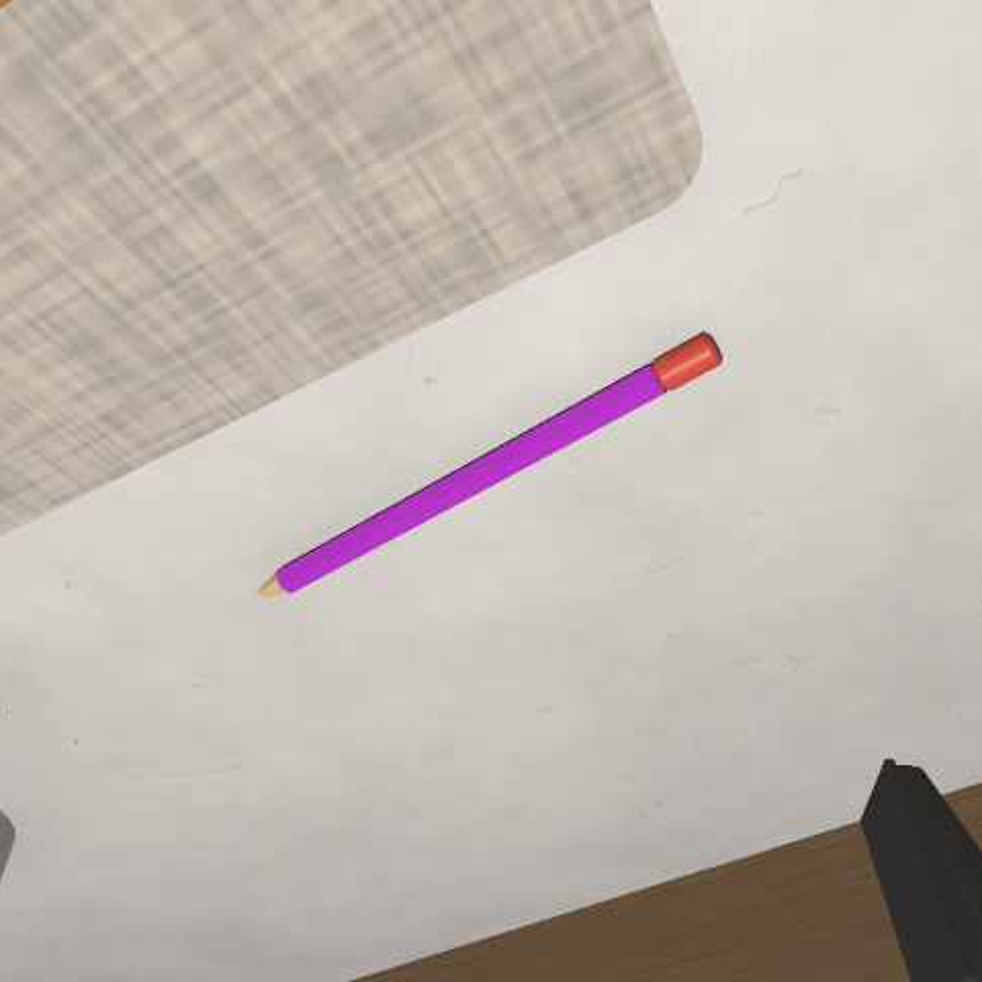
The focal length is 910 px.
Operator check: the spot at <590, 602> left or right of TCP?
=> Right.
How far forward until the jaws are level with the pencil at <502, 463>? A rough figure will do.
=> 110 millimetres.
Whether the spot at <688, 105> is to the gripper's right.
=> Yes.
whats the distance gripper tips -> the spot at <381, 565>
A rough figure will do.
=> 145 millimetres.
